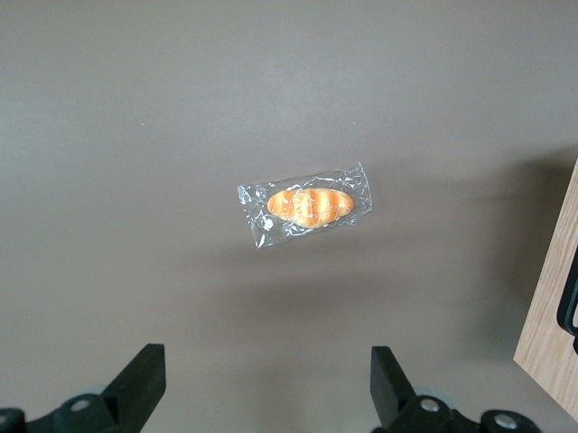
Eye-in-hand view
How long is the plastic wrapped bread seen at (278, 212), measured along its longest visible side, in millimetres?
202 millimetres
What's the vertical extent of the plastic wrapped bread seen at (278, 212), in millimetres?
26 millimetres
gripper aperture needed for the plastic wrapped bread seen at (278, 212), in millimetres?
90 millimetres
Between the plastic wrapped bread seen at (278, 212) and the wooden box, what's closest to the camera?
the wooden box
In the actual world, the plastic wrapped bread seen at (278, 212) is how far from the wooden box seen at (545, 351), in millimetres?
389 millimetres
